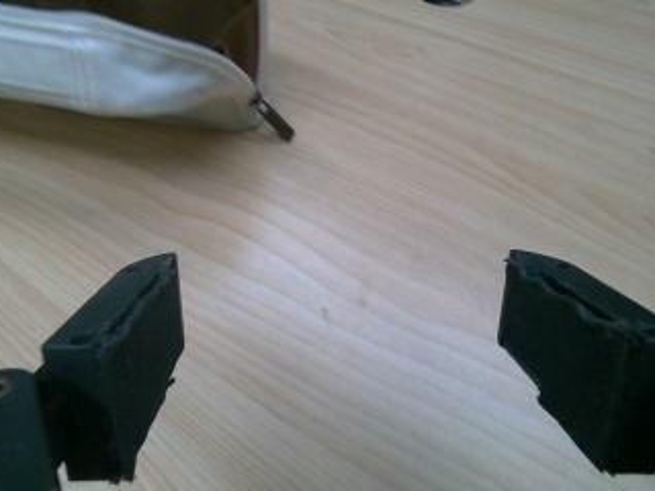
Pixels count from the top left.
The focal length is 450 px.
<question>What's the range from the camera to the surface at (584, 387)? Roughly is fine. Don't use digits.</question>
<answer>Seventy-five millimetres.</answer>
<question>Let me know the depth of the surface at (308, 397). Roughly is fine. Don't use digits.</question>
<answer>One hundred seventy-six millimetres.</answer>
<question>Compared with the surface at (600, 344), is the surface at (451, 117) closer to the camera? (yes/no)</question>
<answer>No.</answer>
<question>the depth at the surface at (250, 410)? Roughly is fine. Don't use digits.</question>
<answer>One hundred seventy-two millimetres.</answer>
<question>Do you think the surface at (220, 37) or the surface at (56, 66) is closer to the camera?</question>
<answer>The surface at (56, 66).</answer>
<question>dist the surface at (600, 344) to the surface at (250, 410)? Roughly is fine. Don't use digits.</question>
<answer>One hundred thirty-four millimetres.</answer>
